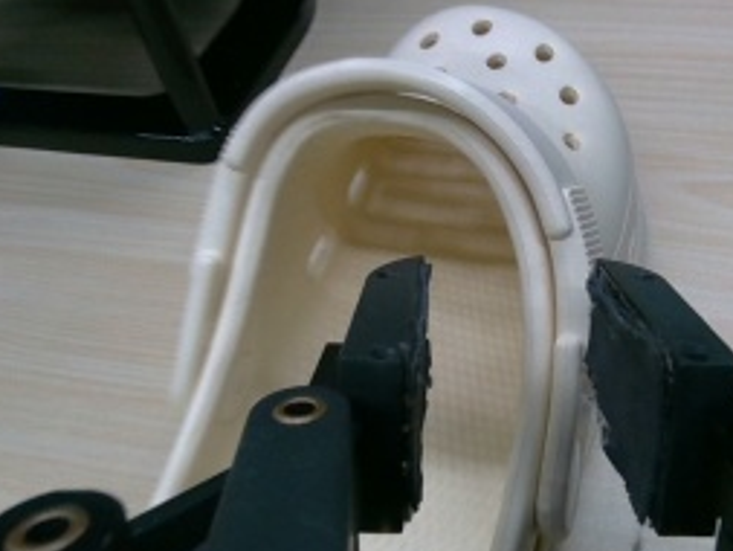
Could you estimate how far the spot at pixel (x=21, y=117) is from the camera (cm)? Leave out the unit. 31.6
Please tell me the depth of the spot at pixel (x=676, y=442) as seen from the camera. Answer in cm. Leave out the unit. 7.0
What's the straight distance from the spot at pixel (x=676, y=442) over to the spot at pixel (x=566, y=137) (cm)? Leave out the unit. 12.8
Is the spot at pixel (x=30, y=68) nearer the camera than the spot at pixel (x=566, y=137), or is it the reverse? spot at pixel (x=566, y=137)
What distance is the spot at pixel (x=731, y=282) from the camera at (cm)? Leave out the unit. 20.8
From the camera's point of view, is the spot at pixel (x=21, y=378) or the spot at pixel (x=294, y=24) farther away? spot at pixel (x=294, y=24)
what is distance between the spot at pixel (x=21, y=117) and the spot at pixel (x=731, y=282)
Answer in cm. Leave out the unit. 31.7
